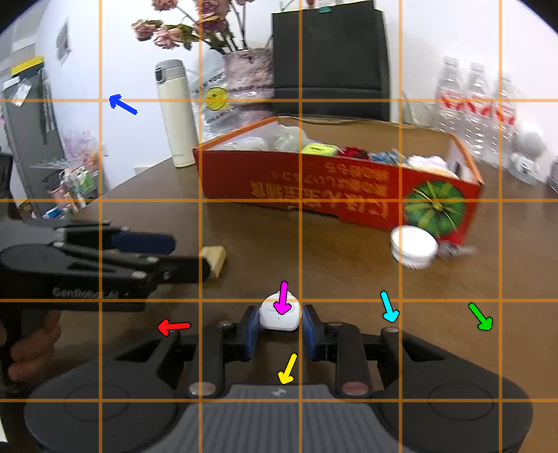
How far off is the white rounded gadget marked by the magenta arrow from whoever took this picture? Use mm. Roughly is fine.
141 millimeters.
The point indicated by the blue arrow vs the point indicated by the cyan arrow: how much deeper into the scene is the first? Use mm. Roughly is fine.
818 millimeters.
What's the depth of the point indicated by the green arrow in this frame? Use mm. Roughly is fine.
140 millimeters.
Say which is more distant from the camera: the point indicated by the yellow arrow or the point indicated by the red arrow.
The point indicated by the red arrow.
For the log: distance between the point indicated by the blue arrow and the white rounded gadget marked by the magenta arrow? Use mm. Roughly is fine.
1490 millimeters.
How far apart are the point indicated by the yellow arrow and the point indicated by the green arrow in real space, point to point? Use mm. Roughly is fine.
154 millimeters.
